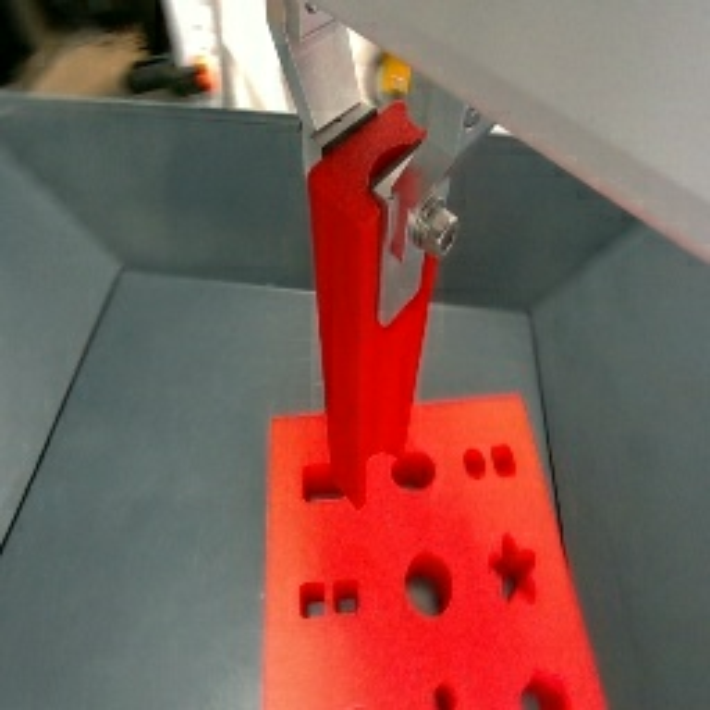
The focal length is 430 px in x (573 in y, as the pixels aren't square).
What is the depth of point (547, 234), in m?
0.453
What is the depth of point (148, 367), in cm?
46.7
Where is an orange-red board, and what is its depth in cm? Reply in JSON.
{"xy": [464, 520], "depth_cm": 34.6}
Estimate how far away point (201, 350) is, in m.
0.477
